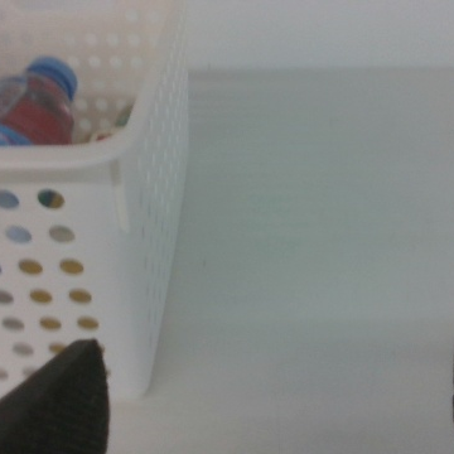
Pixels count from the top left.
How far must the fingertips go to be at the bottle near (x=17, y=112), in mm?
About 288 mm.
